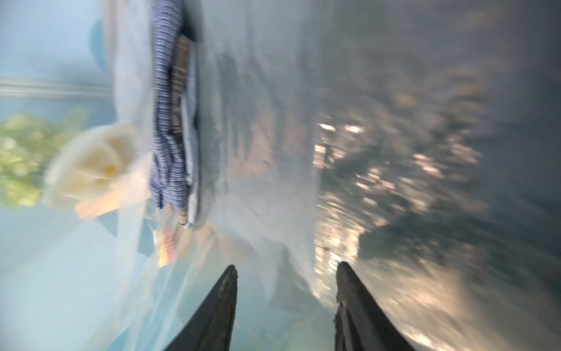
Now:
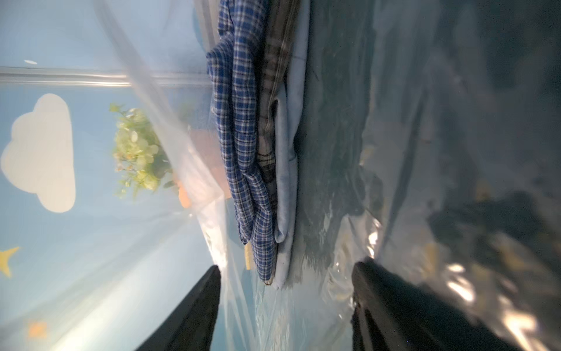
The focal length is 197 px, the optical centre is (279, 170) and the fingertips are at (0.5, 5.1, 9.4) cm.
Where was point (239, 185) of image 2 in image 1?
[161, 142]
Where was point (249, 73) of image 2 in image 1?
[165, 81]
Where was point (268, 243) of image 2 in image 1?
[181, 182]
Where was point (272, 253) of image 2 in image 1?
[185, 190]
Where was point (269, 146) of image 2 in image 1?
[178, 121]
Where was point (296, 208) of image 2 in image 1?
[199, 162]
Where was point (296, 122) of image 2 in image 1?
[193, 109]
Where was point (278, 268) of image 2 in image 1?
[190, 205]
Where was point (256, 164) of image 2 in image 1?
[171, 131]
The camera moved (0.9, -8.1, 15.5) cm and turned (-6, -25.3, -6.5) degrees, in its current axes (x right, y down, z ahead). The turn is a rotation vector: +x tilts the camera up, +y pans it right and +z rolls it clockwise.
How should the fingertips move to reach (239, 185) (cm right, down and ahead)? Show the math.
Match in image 1: (161, 142)
Lens distortion: small, but non-square pixels can throw off triangulation
Depth by eye ≈ 14.8 cm
Right of the camera = (x − centre x) × depth / focal length = (239 − 279) × 14.8 / 197 = -3.0 cm
Down from the camera = (y − centre y) × depth / focal length = (185 − 170) × 14.8 / 197 = 1.1 cm
From the fingertips = (right, down, depth) − fingertips = (-3.0, 1.1, 14.8) − (0.5, 5.1, 9.4) = (-3.5, -4.0, 5.4) cm
Is that point where the fingertips would close? no
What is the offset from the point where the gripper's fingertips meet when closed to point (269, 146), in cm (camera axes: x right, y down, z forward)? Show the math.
Match in image 1: (178, 121)
Lens distortion: small, but non-square pixels can throw off triangulation
Depth by eye ≈ 14.5 cm
Right of the camera ≈ -0.7 cm
Down from the camera ≈ -1.6 cm
From the fingertips = (right, down, depth) − fingertips = (-0.7, -1.6, 14.5) − (0.5, 5.1, 9.4) = (-1.2, -6.7, 5.1) cm
Is that point where the fingertips would close? no
